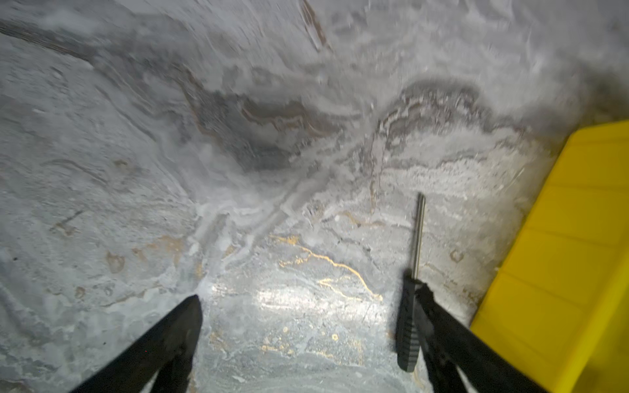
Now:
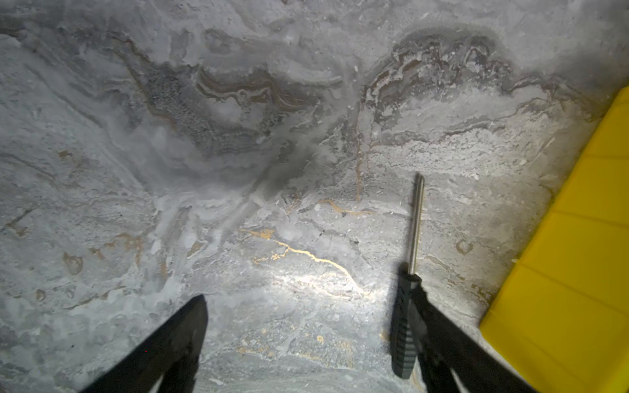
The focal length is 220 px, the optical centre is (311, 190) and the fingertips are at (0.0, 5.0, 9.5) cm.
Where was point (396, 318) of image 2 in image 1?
[402, 318]
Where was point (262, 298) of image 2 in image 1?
[285, 298]
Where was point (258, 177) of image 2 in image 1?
[288, 191]
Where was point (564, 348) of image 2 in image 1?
[539, 339]
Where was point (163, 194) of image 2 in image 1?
[205, 201]
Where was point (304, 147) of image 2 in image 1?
[328, 167]
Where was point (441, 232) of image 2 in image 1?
[438, 243]
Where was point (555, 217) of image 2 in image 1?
[527, 233]
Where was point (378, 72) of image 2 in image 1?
[389, 110]
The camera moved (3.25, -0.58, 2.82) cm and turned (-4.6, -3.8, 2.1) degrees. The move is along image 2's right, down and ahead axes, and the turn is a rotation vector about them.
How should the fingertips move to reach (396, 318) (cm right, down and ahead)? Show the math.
Match in image 1: (402, 318)
Lens distortion: small
Without the rotation = (402, 318) rotated by (4.6, 3.8, -2.1) degrees = (420, 295)
Shift in x = 420 - 396 = 24 px
Pixels from centre = 420 - 311 = 109 px
Depth = (focal length * move right - pixels from centre * move ahead) / shift = (220 * 3.25 - 109 * 2.82) / 24 = (715 - 307.38) / 24 = 407.62 / 24 = 17.0 cm
Right of the camera ~ 6.6 cm
Down from the camera ~ 9.3 cm
From the fingertips = (right, down, depth) - fingertips = (6.6, 9.3, 17.0) - (0.0, 5.0, 9.5) = (6.6, 4.3, 7.5) cm
Between the fingers? no
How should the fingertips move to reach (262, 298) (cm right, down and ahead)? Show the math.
Match in image 1: (285, 298)
Lens distortion: small
Without the rotation = (285, 298) rotated by (4.6, 3.8, -2.1) degrees = (304, 277)
Shift in x = 304 - 262 = 42 px
Pixels from centre = 304 - 311 = -7 px
Depth = (focal length * move right - pixels from centre * move ahead) / shift = (220 * 3.25 - (-7) * 2.82) / 42 = (715 - (-19.74)) / 42 = 734.74 / 42 = 17.5 cm
Right of the camera ~ -3.9 cm
Down from the camera ~ 8.0 cm
From the fingertips = (right, down, depth) - fingertips = (-3.9, 8.0, 17.5) - (0.0, 5.0, 9.5) = (-3.9, 3.0, 8.0) cm
Between the fingers? no
